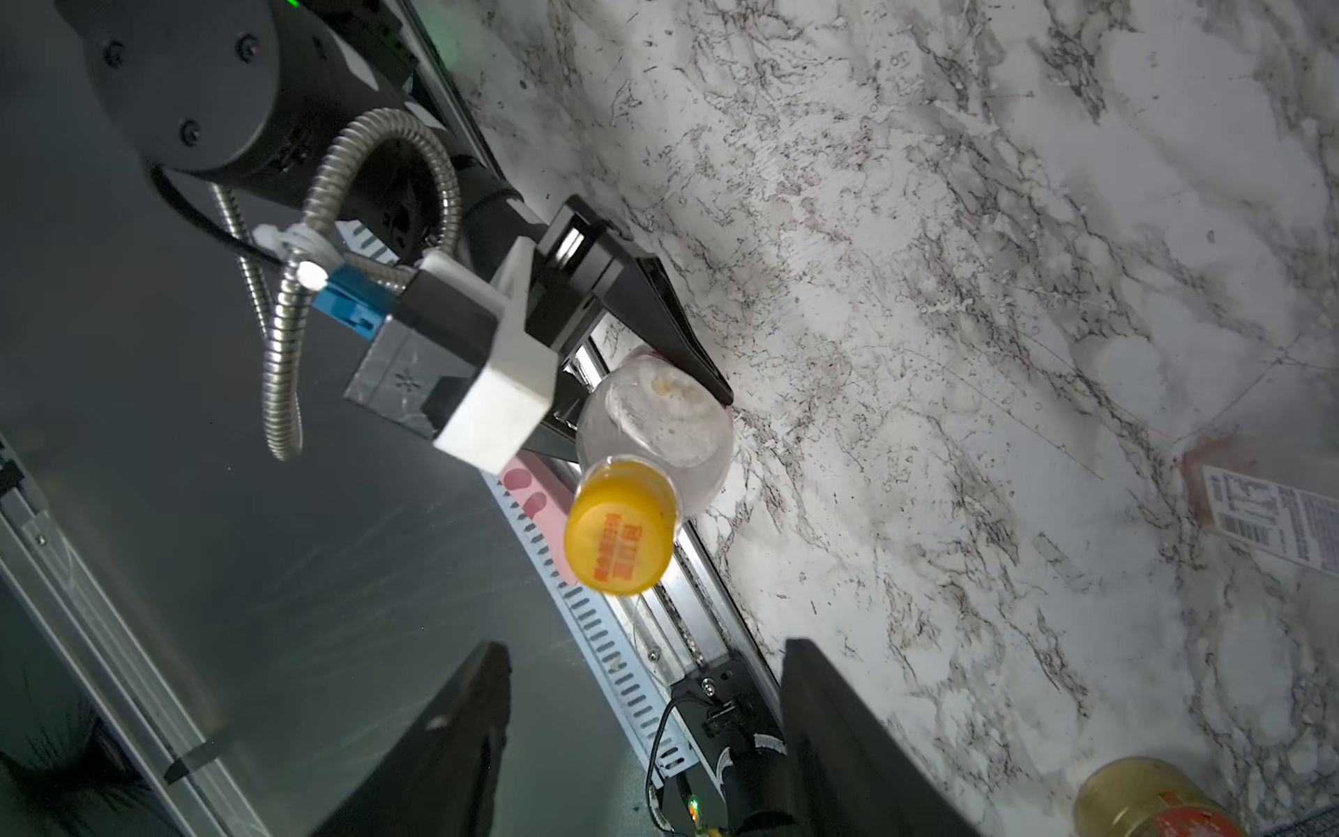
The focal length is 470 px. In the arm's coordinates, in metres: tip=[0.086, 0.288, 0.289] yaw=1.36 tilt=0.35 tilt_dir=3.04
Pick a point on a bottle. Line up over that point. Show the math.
Bottle: at (653, 428)
Spot straight below the gripper: (669, 433)
Error right in the picture ≈ -0.004 m
Error up in the picture ≈ 0.034 m
Picture right, in the arm's axes = (cos(yaw), sin(yaw)) = (cos(1.36), sin(1.36)) = (0.209, 0.978)
Picture up, in the arm's axes = (-sin(yaw), cos(yaw)) = (-0.978, 0.209)
Move = error right × picture right + error up × picture up = -0.004 × (0.209, 0.978) + 0.034 × (-0.978, 0.209) = (-0.034, 0.003) m
Target = tip + move = (0.086, 0.288) + (-0.034, 0.003) = (0.052, 0.291) m
Length of the move = √((-0.034)² + 0.003²) = 0.034 m
Lined up already (within 0.02 m)? 0.034 ≥ 0.02, so no
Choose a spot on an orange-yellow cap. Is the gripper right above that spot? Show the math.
Orange-yellow cap: at (625, 507)
Spot straight below the gripper: (669, 433)
Error right in the picture ≈ -0.009 m
Error up in the picture ≈ 0.026 m, ignoring height (the point only appears below the landing spot because of the viewpoint)
Picture right, in the arm's axes = (cos(yaw), sin(yaw)) = (cos(1.36), sin(1.36)) = (0.209, 0.978)
Picture up, in the arm's axes = (-sin(yaw), cos(yaw)) = (-0.978, 0.209)
Move = error right × picture right + error up × picture up = -0.009 × (0.209, 0.978) + 0.026 × (-0.978, 0.209) = (-0.027, -0.003) m
Target = tip + move = (0.086, 0.288) + (-0.027, -0.003) = (0.059, 0.285) m
Length of the move = √((-0.027)² + (-0.003)²) = 0.027 m
Lined up (within 0.02 m)? 0.027 ≥ 0.02, so no
